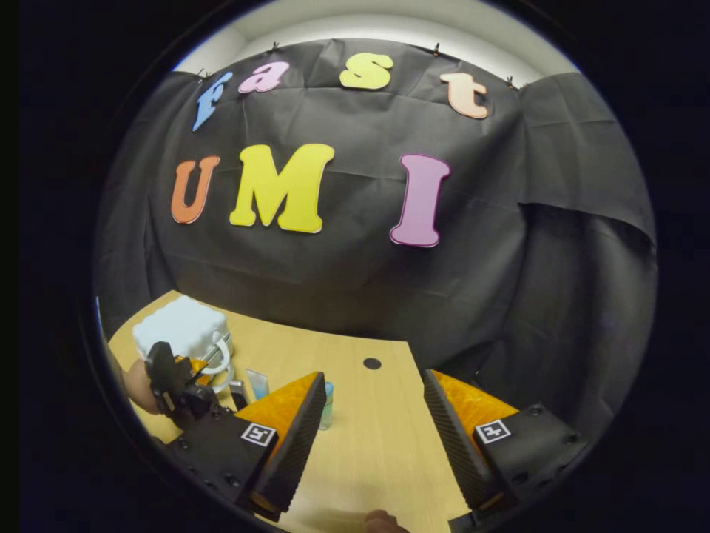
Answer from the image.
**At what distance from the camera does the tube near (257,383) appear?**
around 34.3 centimetres

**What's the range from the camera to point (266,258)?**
around 71.8 centimetres

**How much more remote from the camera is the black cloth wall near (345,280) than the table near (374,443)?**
around 37.7 centimetres

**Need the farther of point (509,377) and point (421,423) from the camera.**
point (509,377)

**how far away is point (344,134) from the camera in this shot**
around 63.3 centimetres

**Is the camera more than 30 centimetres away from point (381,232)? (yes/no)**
yes

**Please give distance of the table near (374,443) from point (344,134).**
around 93.6 centimetres

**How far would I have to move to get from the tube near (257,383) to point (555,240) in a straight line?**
around 96.7 centimetres

